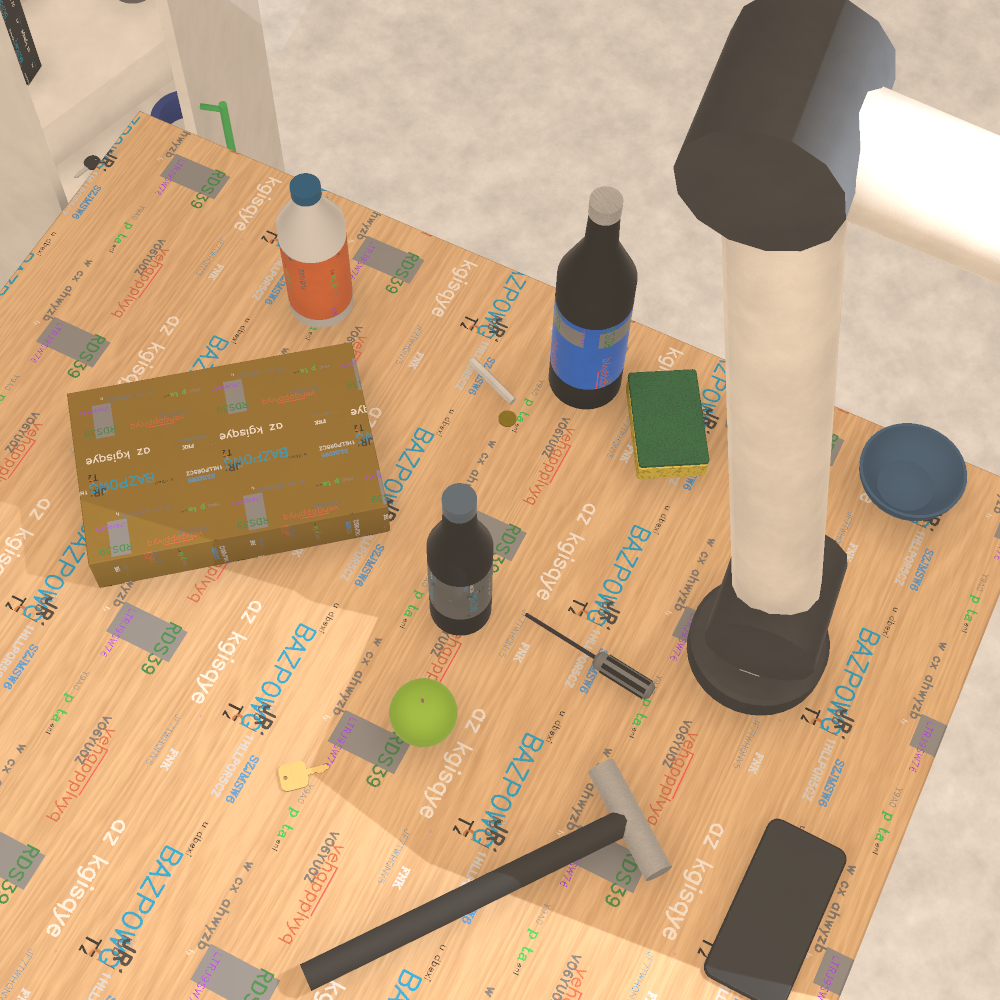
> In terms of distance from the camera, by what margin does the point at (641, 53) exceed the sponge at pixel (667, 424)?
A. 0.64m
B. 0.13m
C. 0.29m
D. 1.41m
D
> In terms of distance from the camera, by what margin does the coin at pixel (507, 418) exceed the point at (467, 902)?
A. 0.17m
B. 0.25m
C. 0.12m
B
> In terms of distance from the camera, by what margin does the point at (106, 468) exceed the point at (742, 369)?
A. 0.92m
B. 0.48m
B
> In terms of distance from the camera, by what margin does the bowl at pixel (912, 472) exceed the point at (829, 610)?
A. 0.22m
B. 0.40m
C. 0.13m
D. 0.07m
A
